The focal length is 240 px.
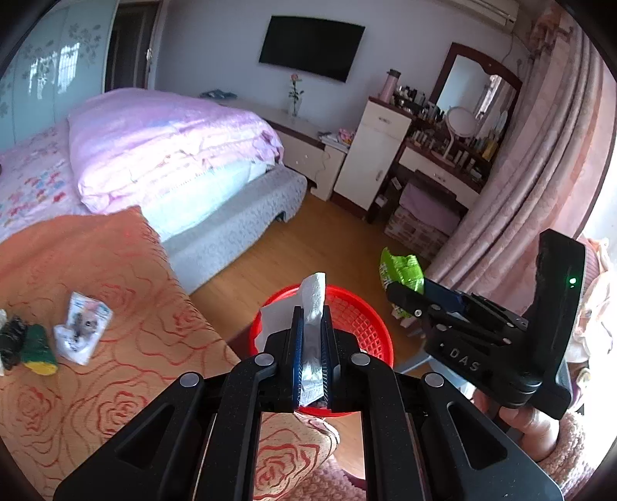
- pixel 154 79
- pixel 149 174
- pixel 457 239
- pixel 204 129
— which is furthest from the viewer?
pixel 154 79

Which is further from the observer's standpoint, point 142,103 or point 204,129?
point 142,103

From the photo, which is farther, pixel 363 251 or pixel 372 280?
pixel 363 251

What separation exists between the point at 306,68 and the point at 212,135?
4.594 ft

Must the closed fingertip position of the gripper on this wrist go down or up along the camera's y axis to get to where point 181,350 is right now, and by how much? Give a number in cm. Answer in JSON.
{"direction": "down", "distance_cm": 6.0}

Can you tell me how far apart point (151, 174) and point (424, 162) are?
1299 mm

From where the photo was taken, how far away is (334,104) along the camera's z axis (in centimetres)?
160.2

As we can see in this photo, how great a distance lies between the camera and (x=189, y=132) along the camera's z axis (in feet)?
2.10

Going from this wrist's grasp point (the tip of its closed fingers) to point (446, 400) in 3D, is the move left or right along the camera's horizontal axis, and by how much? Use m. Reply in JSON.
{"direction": "right", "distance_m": 0.041}

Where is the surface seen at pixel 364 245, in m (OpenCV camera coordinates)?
(0.343, -0.069, 1.419)

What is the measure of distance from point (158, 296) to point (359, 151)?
4.595ft

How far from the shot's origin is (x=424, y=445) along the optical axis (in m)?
0.05

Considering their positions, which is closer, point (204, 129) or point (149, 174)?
point (149, 174)

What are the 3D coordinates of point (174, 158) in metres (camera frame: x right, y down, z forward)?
(-0.423, -0.307, 0.616)

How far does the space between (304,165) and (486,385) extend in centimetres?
166.8

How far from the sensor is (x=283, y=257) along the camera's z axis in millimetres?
1170

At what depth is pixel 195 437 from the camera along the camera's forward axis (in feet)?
0.15

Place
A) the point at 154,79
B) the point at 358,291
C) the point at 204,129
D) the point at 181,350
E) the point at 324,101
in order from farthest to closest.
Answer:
the point at 154,79 > the point at 324,101 > the point at 358,291 > the point at 204,129 > the point at 181,350

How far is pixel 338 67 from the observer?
54.26 inches

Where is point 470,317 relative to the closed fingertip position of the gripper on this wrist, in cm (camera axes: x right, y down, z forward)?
(14.4, 1.9, 4.0)

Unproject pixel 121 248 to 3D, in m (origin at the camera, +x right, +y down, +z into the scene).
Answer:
(-0.260, -0.011, 0.256)

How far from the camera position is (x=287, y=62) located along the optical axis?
60.09 inches

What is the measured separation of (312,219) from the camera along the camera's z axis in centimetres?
146.1

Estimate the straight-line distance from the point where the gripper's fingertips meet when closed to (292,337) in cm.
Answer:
4.1

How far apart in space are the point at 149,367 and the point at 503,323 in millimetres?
322

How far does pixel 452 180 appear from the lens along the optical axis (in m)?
1.11

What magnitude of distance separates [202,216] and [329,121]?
1412mm
